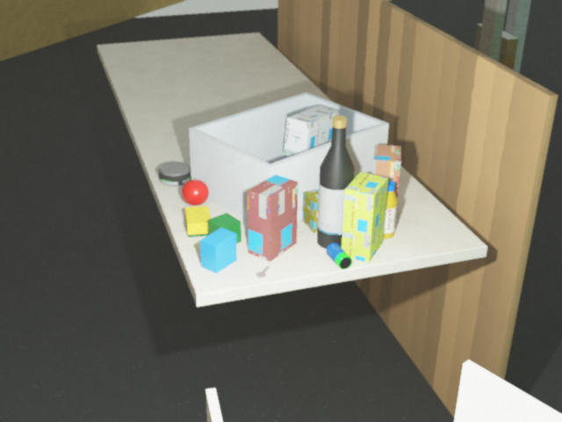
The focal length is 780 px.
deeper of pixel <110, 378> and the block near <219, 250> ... Pixel <110, 378>.
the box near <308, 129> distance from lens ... 191 cm.
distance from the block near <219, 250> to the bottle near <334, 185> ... 28 cm.
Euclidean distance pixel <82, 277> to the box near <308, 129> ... 132 cm.
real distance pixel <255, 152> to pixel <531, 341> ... 116 cm.
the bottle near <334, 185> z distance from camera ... 168 cm.
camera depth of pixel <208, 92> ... 265 cm.
